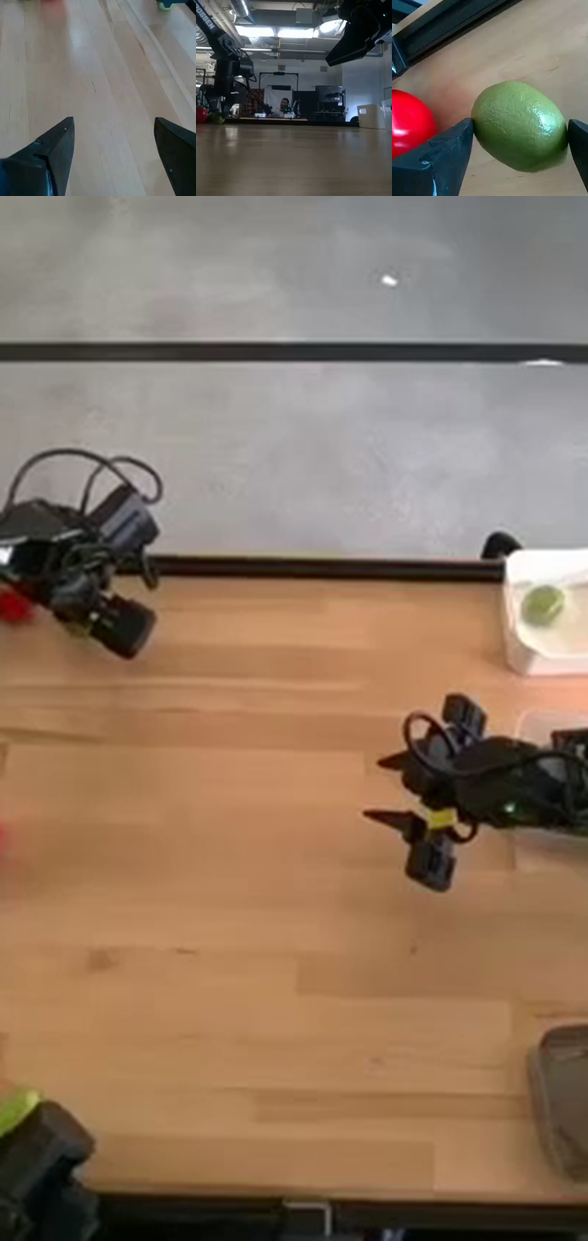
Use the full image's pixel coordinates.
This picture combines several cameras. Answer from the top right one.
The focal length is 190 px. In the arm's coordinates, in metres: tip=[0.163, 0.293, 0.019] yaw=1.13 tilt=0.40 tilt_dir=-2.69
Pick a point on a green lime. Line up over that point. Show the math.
Green lime: pixel (519, 125)
Spot straight below the gripper: (516, 128)
Offset right in the picture ~ 0.005 m
Offset up in the picture ~ 0.004 m
Picture right, in the arm's axes = (cos(yaw), sin(yaw)) = (cos(1.13), sin(1.13)) = (0.427, 0.904)
Picture up, in the arm's axes = (-sin(yaw), cos(yaw)) = (-0.904, 0.427)
Move = offset right * picture right + offset up * picture up = 0.005 * (0.427, 0.904) + 0.004 * (-0.904, 0.427) = (-0.001, 0.006) m
Goal = tip + move = (0.163, 0.293) + (-0.001, 0.006) = (0.162, 0.299) m
Distance to move = sqrt((-0.001)**2 + 0.006**2) = 0.006 m
Lined up before moving (within 0.02 m)? 0.006 < 0.02, so yes
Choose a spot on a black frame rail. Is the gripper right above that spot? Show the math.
Black frame rail: pixel (456, 26)
Spot straight below the gripper: (516, 128)
Offset right in the picture ~ -0.045 m
Offset up in the picture ~ 0.065 m
Picture right, in the arm's axes = (cos(yaw), sin(yaw)) = (cos(1.13), sin(1.13)) = (0.427, 0.904)
Picture up, in the arm's axes = (-sin(yaw), cos(yaw)) = (-0.904, 0.427)
Move = offset right * picture right + offset up * picture up = -0.045 * (0.427, 0.904) + 0.065 * (-0.904, 0.427) = (-0.078, -0.013) m
Goal = tip + move = (0.163, 0.293) + (-0.078, -0.013) = (0.085, 0.280) m
Distance to move = sqrt((-0.078)**2 + (-0.013)**2) = 0.079 m
Lined up (within 0.02 m)? 0.079 >= 0.02, so no
